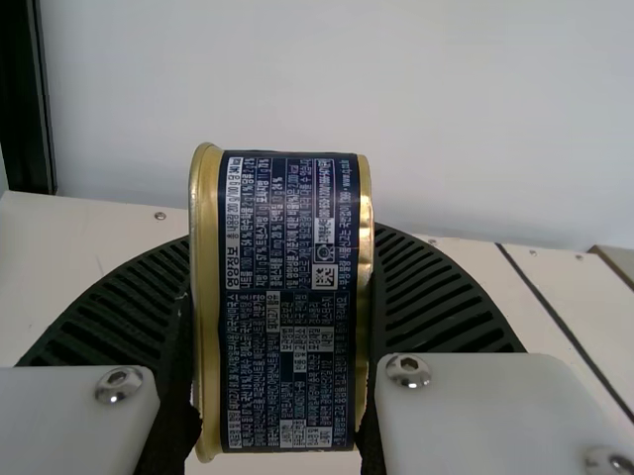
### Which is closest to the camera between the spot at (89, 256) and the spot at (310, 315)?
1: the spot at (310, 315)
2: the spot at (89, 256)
1

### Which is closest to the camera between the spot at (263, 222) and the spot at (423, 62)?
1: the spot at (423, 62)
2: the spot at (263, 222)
2

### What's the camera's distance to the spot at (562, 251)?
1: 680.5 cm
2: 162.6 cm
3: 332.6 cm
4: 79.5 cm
4

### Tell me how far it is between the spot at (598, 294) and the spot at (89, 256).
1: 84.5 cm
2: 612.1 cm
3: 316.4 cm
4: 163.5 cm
1

